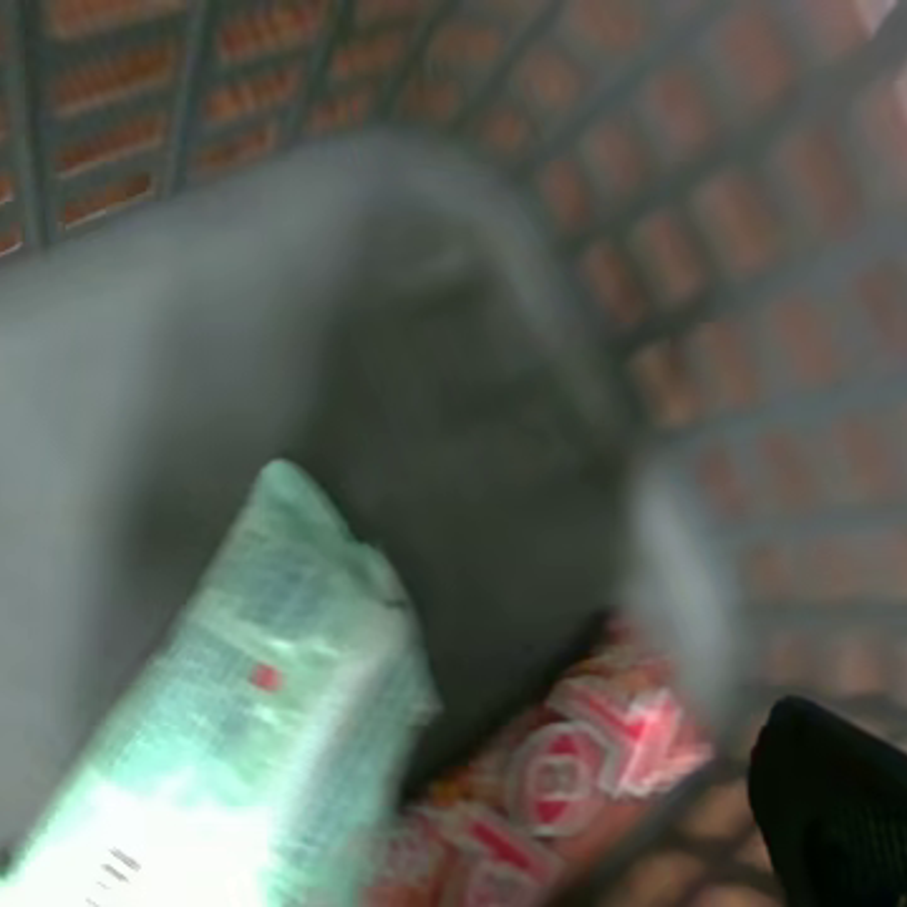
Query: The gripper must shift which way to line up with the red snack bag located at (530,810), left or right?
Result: Right, that's it.
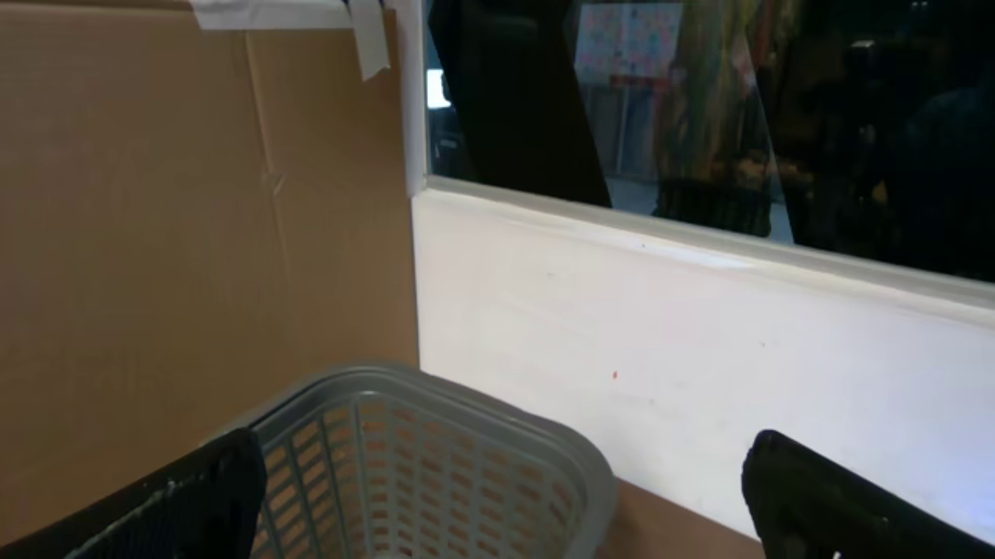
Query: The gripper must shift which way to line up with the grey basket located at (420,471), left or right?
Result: Left, that's it.
